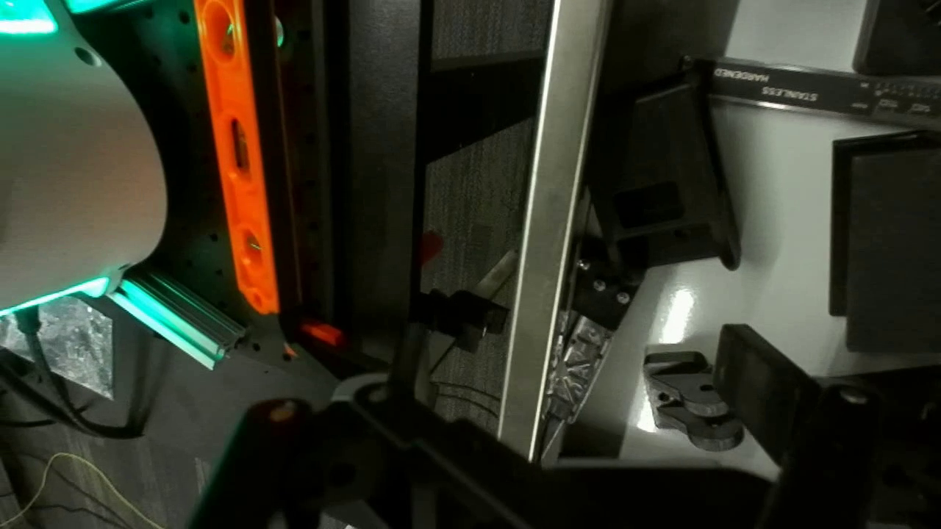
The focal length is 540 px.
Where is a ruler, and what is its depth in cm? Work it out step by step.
Location: (886, 100)
Edge pixels: (814, 112), (819, 69)
Apparent size = √((819 - 814)² + (112 - 69)²) = 43 px
True size ≈ 1.6 cm
Distance = focal length × true size / apparent size = 540 × 1.6 / 43 = 20.1 cm
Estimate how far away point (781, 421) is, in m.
0.128
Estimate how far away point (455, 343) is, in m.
0.386
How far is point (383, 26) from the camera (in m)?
0.263
